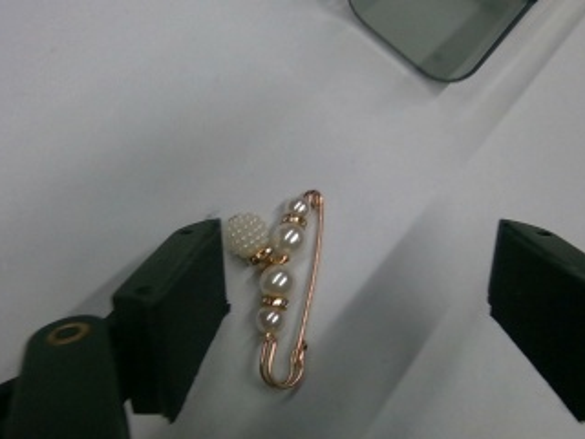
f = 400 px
<question>Camera distance of the spot at pixel (183, 156)? Round it.</question>
<answer>5 in</answer>
<question>Depth estimate for the spot at pixel (156, 185), please. Round it.</question>
<answer>5 in</answer>
<question>Please report the distance between the lens and the spot at pixel (297, 364). Round it.</question>
<answer>4 in</answer>
<question>Measure the straight-line distance from the spot at pixel (313, 308) to the spot at pixel (156, 185). Round it.</question>
<answer>2 in</answer>
<question>Range to the spot at pixel (313, 308)? Round it.</question>
<answer>5 in</answer>
<question>Estimate the camera's range to the spot at pixel (372, 394). Round it.</question>
<answer>4 in</answer>
<question>What distance separates the spot at pixel (308, 416) from the camera? Round it.</question>
<answer>4 in</answer>
<question>I want to know how far the spot at pixel (297, 364) is from the spot at pixel (439, 21). Round it.</question>
<answer>6 in</answer>
